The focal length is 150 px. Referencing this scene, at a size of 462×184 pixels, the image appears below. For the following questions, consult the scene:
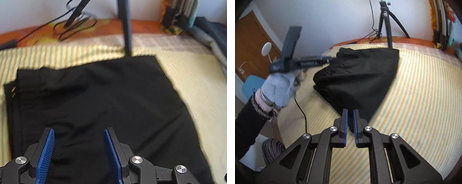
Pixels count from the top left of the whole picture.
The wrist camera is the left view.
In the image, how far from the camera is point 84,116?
0.15 m

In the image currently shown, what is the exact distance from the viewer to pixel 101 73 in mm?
191

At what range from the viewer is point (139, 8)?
13.14 inches

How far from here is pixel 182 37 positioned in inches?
14.10

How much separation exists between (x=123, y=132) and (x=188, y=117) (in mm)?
98

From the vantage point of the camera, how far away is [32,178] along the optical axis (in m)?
0.06

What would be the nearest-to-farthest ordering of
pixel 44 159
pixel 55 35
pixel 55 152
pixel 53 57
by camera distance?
1. pixel 44 159
2. pixel 55 152
3. pixel 53 57
4. pixel 55 35

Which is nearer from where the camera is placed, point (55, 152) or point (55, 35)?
point (55, 152)

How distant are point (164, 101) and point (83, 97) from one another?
0.10 metres

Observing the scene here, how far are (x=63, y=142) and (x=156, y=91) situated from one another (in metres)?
0.13

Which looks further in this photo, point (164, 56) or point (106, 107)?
point (164, 56)

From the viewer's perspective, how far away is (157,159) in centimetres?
14.0

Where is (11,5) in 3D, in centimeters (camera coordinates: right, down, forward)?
(-18.9, -17.5, 20.8)

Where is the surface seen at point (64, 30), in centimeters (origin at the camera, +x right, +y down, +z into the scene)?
(-9.3, -12.1, 26.7)

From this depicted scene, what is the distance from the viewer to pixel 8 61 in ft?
0.60

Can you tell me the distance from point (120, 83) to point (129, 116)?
46 millimetres

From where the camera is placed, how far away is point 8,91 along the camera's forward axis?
15.0cm
